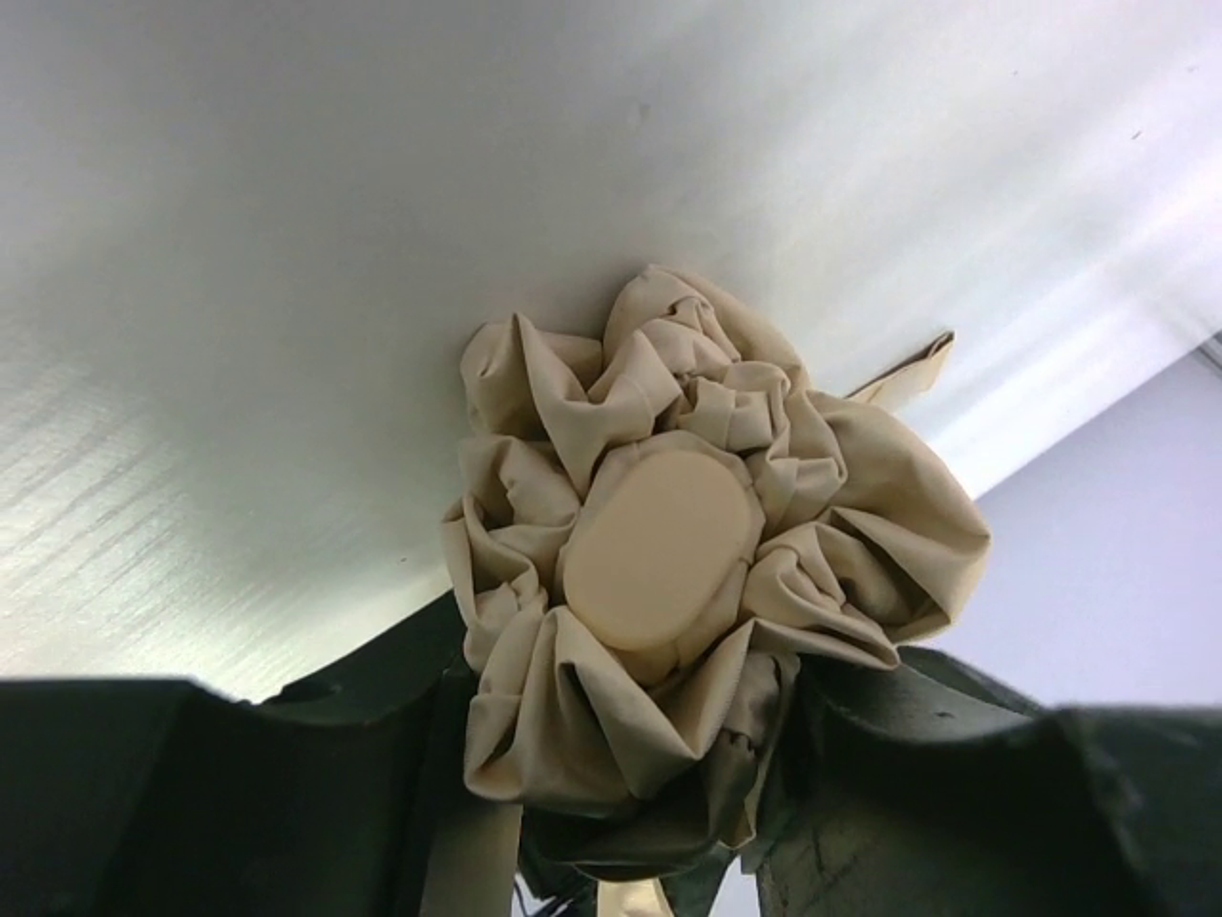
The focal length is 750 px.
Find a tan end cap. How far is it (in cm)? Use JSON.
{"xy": [659, 545], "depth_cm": 8.2}
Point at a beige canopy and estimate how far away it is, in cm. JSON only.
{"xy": [573, 707], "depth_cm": 7.7}
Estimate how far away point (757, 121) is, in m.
0.090
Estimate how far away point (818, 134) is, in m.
0.099
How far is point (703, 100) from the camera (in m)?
0.082
